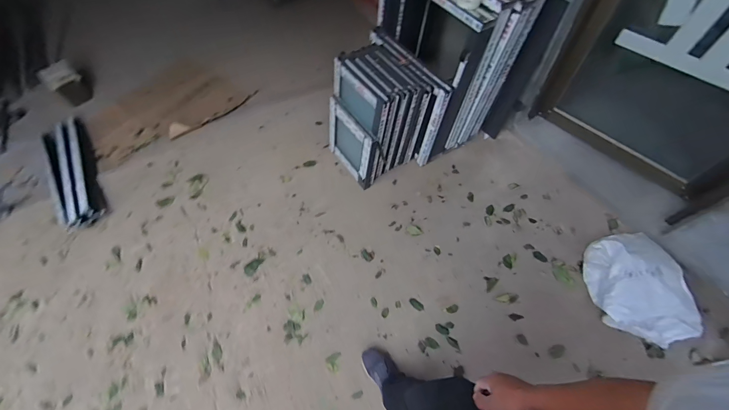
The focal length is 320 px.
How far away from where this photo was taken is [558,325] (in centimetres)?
139.5

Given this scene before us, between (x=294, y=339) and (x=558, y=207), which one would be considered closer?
(x=294, y=339)

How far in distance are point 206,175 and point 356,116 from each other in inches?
38.01

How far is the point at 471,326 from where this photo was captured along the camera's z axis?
141.6cm

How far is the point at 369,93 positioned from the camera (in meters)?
1.36

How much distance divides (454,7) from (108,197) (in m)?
2.03

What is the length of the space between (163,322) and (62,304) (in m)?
0.54

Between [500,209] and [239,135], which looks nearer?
[500,209]

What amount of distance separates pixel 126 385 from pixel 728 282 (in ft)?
8.51

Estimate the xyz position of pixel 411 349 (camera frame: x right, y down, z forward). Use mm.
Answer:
(199, 621, 1366)

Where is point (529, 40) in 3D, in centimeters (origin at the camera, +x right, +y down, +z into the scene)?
(76.0, -76.0, 147.1)

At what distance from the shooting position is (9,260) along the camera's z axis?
166.2 centimetres

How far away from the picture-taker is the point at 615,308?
130.4cm

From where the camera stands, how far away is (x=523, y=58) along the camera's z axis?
5.111ft

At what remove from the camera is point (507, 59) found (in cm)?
144.0

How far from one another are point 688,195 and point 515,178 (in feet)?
2.50

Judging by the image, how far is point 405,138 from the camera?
166.8 cm

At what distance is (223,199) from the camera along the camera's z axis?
5.868 feet

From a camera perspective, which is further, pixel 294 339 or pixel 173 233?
pixel 173 233

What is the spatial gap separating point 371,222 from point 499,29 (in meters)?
1.02

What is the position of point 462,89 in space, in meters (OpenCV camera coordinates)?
(0.451, -0.528, 1.463)
